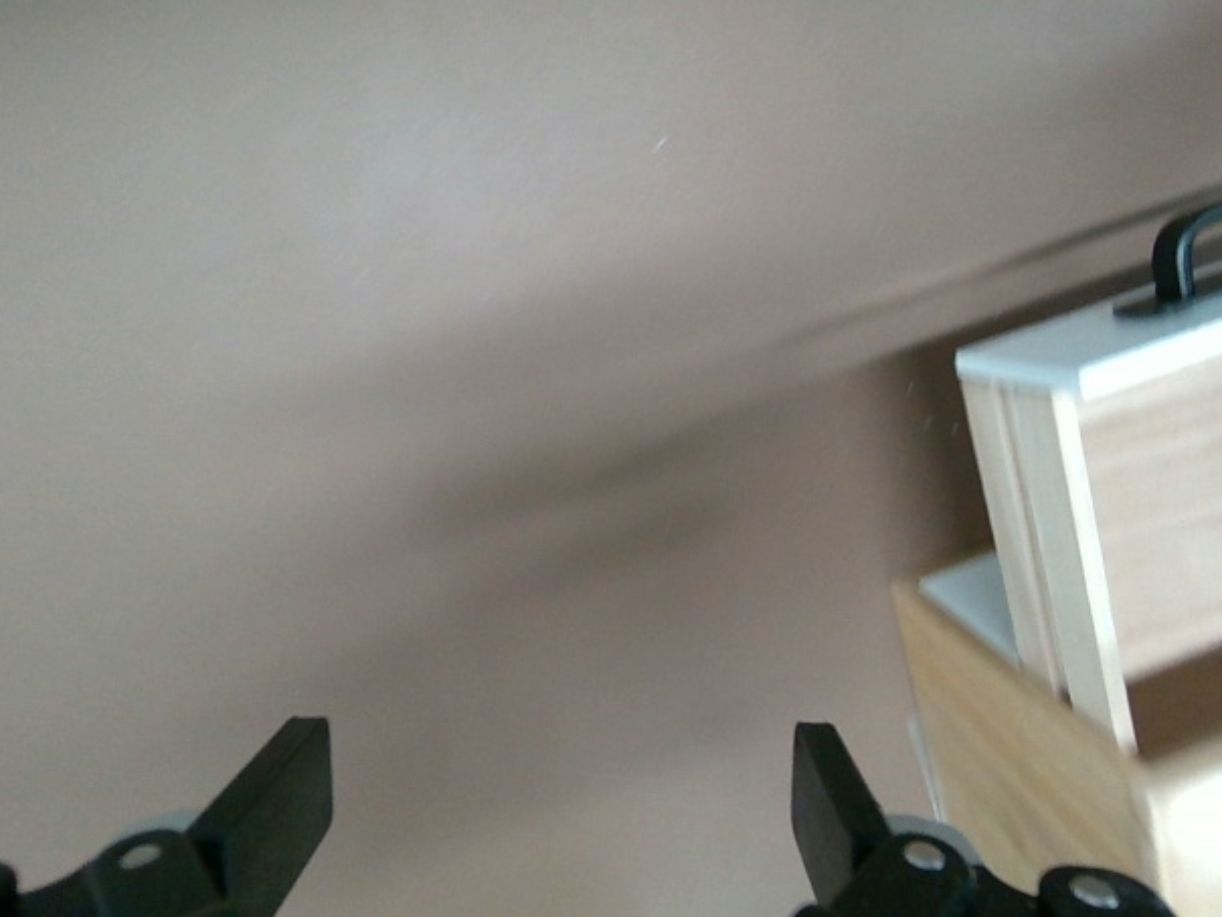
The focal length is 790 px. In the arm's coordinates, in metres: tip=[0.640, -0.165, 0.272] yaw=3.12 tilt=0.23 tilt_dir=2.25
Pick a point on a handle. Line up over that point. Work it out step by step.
Handle: pixel (1172, 247)
Where the gripper would land: (518, 422)
Error right in the picture ≈ 0.310 m
Error up in the picture ≈ 0.089 m
Picture right, in the arm's axes = (cos(yaw), sin(yaw)) = (cos(3.12), sin(3.12)) = (-1.000, 0.022)
Picture up, in the arm's axes = (-sin(yaw), cos(yaw)) = (-0.022, -1.000)
Move = error right × picture right + error up × picture up = 0.310 × (-1.000, 0.022) + 0.089 × (-0.022, -1.000) = (-0.312, -0.082) m
New position = tip + move = (0.640, -0.165) + (-0.312, -0.082) = (0.328, -0.247) m
Length of the move = √((-0.312)² + (-0.082)²) = 0.323 m
Already lined up (within 0.02 m)? 0.323 ≥ 0.02, so no
